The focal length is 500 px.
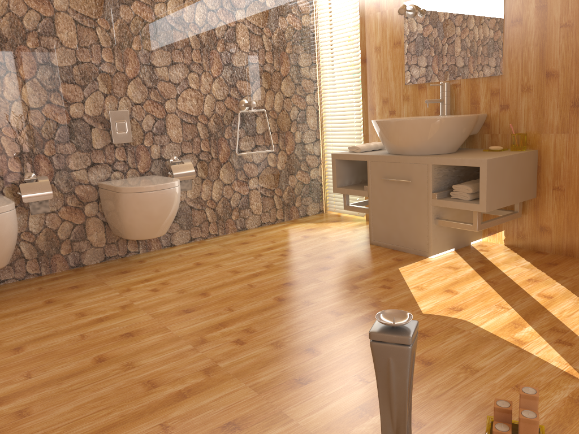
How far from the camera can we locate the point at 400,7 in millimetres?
3163

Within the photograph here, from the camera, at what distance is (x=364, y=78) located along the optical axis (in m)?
3.66

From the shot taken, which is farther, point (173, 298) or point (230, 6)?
point (230, 6)

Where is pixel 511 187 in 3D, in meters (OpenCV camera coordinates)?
(1.16, -0.15, 2.62)

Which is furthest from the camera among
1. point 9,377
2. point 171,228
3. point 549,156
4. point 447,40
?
point 171,228

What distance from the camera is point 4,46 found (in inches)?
106

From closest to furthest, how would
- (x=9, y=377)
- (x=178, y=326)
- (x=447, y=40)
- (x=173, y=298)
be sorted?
(x=9, y=377), (x=178, y=326), (x=173, y=298), (x=447, y=40)

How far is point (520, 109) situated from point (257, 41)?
1.86 metres

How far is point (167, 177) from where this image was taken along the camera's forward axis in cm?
308

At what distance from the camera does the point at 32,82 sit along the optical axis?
110 inches

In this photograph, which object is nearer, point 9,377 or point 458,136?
point 9,377

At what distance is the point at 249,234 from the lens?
3.68 metres

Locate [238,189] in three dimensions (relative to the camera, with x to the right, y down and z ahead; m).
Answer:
(-0.37, -0.21, 3.69)

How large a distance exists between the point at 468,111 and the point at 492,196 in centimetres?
75

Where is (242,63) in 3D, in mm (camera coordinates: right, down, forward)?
(-333, -1100, 3580)

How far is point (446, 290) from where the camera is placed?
7.65 ft

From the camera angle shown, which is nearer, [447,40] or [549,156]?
[549,156]

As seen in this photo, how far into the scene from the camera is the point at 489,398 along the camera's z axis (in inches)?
57.9

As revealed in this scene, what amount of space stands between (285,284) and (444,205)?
96cm

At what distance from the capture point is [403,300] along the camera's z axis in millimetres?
2250

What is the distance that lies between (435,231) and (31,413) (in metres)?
2.12

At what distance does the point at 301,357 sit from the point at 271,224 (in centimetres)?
218

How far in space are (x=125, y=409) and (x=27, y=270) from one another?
5.64ft
